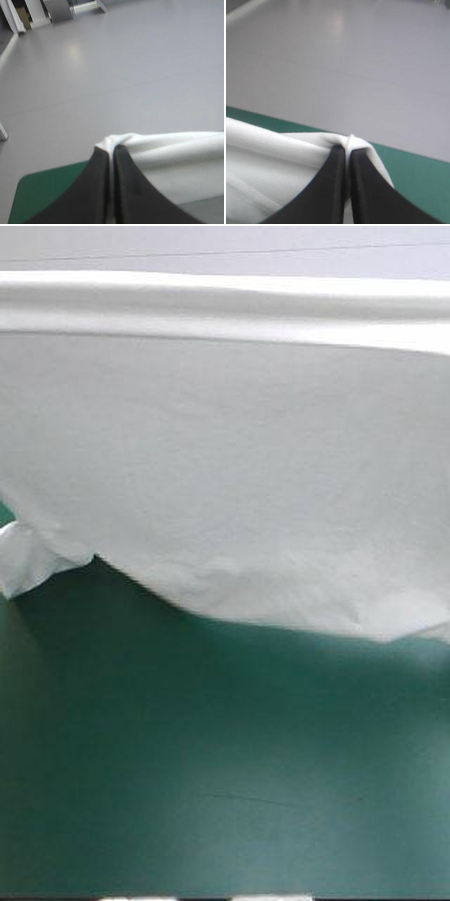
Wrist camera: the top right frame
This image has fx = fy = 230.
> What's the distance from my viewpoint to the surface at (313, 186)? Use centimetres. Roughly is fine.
approximately 8 cm
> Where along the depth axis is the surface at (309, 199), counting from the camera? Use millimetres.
approximately 74 mm
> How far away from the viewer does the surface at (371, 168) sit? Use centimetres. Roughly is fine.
approximately 9 cm
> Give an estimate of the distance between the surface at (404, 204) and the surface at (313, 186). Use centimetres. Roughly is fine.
approximately 3 cm
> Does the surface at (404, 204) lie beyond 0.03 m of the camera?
yep
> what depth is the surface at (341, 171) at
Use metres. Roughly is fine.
approximately 0.10 m
